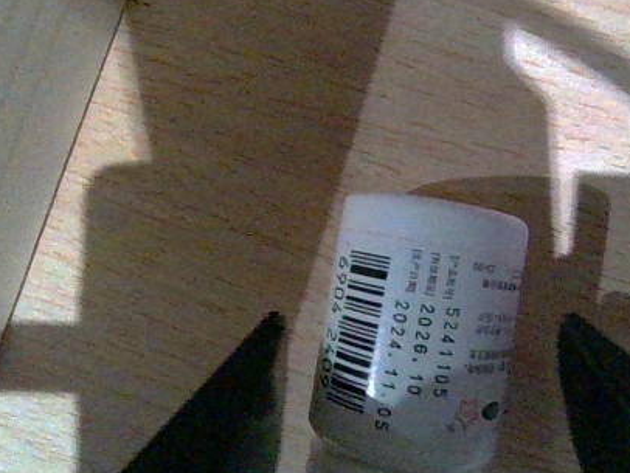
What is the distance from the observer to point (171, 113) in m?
0.119

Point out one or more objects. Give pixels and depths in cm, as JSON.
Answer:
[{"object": "medicine bottle", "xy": [415, 286], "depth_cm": 8.4}]

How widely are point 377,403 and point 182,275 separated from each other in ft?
0.160

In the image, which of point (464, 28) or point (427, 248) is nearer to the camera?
point (427, 248)

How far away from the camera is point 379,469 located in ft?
0.283

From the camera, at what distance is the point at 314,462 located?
93 mm

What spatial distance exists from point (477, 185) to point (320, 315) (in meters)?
0.037

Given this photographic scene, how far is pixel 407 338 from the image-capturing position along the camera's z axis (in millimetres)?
84

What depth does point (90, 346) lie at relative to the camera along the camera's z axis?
119mm

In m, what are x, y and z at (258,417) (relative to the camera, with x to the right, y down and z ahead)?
(-0.007, 0.024, 0.083)

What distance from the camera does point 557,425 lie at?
0.347 ft

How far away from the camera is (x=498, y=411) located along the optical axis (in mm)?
90

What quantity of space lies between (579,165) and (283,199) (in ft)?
0.178

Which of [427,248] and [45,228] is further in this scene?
[45,228]

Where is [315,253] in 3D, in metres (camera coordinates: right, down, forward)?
(0.000, 0.003, 0.114)

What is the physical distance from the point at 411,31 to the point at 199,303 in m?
0.064

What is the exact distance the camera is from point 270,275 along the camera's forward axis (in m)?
0.115
